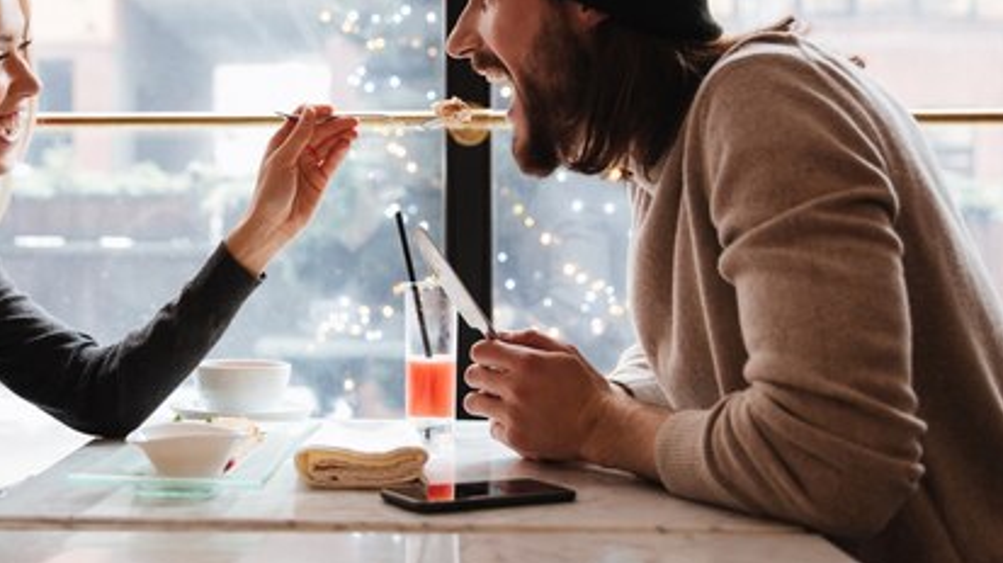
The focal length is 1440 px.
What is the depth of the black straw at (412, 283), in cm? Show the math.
Opposite edges: (397, 209), (429, 357)
True size across the view: about 17.3 cm
Size in pixels = sqrt((429 - 397)^2 + (357 - 209)^2) = 151 px
Depth = focal length * true size / size in pixels = 1440 * 17.3 / 151 = 165.0 cm
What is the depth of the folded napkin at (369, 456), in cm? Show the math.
Opposite edges: (293, 460), (428, 454)
True size across the view: about 11.9 cm
Size in pixels = sqrt((428 - 293)^2 + (460 - 454)^2) = 135 px
Depth = focal length * true size / size in pixels = 1440 * 11.9 / 135 = 126.9 cm
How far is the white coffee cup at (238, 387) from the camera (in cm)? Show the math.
Opposite edges: (197, 386), (288, 386)
True size across the view: about 10.4 cm
Size in pixels = 288 - 197 = 91 px
Depth = focal length * true size / size in pixels = 1440 * 10.4 / 91 = 164.6 cm
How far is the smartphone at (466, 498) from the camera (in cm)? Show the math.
Opposite edges: (384, 501), (575, 490)
True size across the view: about 15.9 cm
Size in pixels = sqrt((575 - 384)^2 + (501 - 490)^2) = 191 px
Depth = focal length * true size / size in pixels = 1440 * 15.9 / 191 = 119.9 cm
